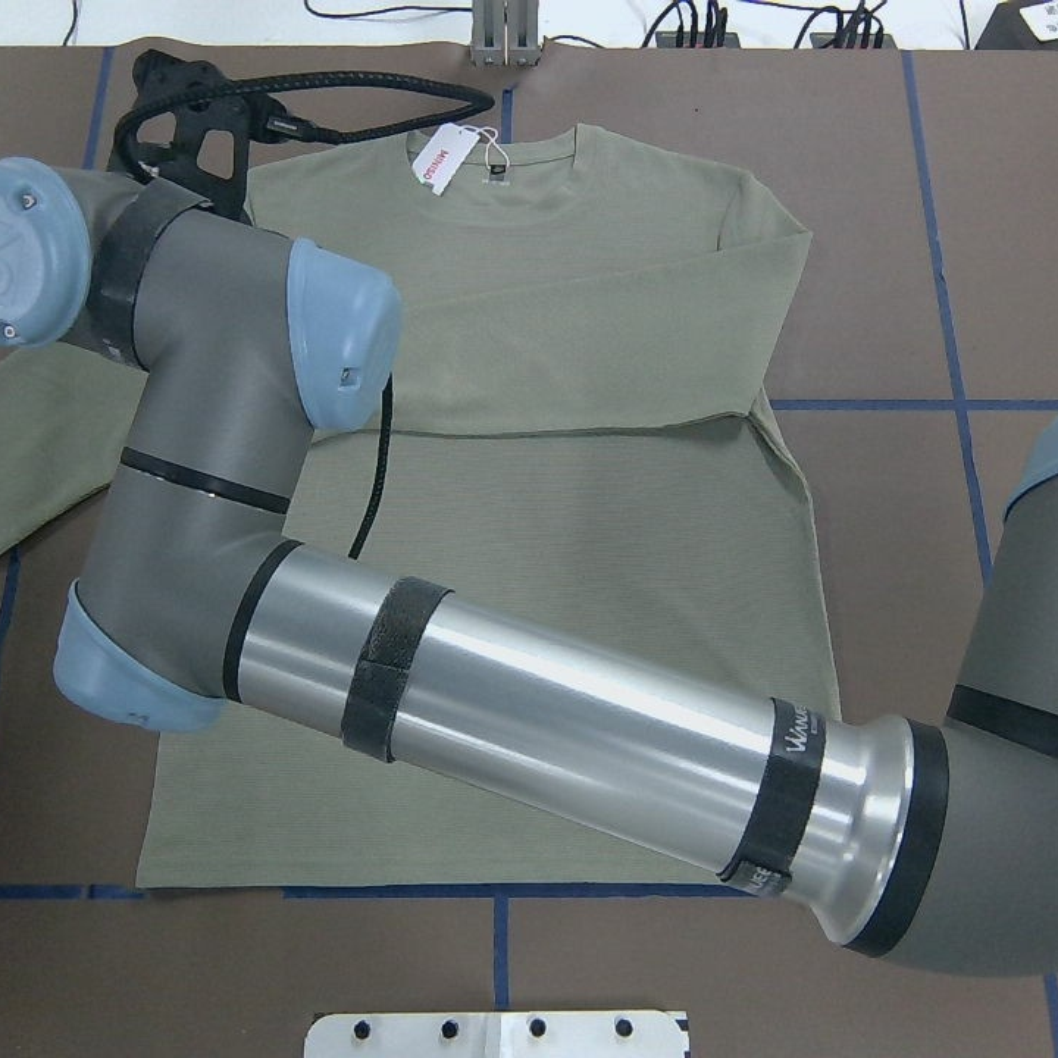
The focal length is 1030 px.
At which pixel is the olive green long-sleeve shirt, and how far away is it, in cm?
(588, 423), 88.8 cm
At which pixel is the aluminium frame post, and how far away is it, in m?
(506, 33), 0.990 m
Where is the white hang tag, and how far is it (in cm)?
(447, 150), 98.4 cm
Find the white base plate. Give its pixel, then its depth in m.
(512, 1032), 0.705 m
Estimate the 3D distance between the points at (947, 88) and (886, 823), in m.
0.894
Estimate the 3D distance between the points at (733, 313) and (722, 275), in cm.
4.1
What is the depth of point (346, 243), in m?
0.952
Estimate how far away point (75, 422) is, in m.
0.888
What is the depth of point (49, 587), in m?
0.832
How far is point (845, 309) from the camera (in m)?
0.938
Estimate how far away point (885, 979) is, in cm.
73.7
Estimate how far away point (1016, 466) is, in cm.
88.7
